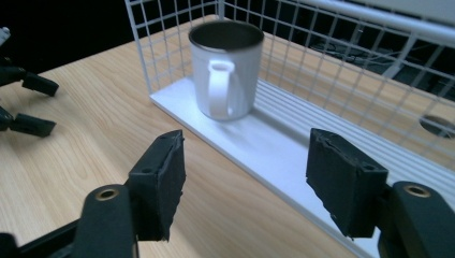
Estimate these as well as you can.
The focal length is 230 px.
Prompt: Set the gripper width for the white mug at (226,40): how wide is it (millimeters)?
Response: 75 mm

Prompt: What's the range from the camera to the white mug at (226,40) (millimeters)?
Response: 286 mm

